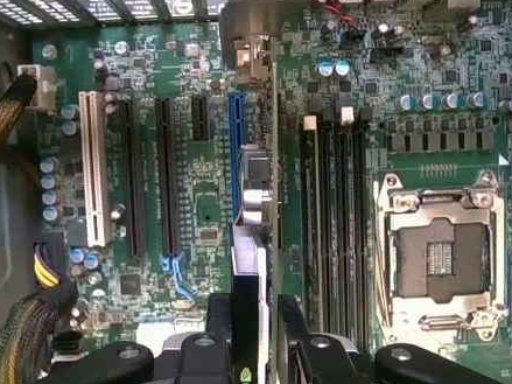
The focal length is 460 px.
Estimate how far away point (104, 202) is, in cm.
25.7
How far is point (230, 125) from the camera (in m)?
0.259
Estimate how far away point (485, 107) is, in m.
0.261
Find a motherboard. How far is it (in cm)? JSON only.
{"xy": [394, 121], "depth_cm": 26.1}
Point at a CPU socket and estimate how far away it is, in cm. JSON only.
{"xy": [441, 285], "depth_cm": 26.7}
